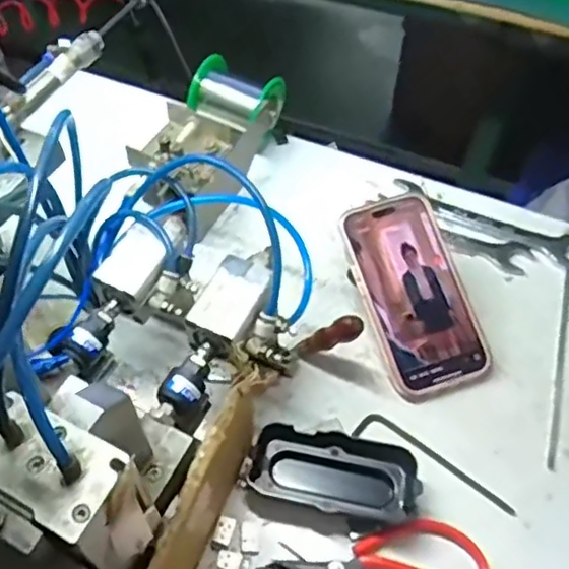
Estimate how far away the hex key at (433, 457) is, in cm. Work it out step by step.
Edge pixels: (352, 430), (516, 512)
Physical span across the line of sight ≈ 13.0 cm
Span in pixels = √((516 − 352)² + (512 − 430)²) = 183 px
Focal length ≈ 640 px
Distance from the camera = focal length × physical span ÷ span in pixels = 640 × 13.0 ÷ 183 = 45.5 cm
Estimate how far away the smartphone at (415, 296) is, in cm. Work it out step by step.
Edge pixels: (376, 201), (447, 389)
Physical span across the line of sight ≈ 15.5 cm
Span in pixels = √((447 − 376)² + (389 − 201)²) = 201 px
Distance from the camera = focal length × physical span ÷ span in pixels = 640 × 15.5 ÷ 201 = 49.4 cm
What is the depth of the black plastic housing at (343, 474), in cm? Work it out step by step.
Edge pixels: (251, 453), (420, 494)
Physical span across the line of sight ≈ 11.8 cm
Span in pixels = √((420 − 251)² + (494 − 453)²) = 174 px
Distance from the camera = focal length × physical span ÷ span in pixels = 640 × 11.8 ÷ 174 = 43.4 cm
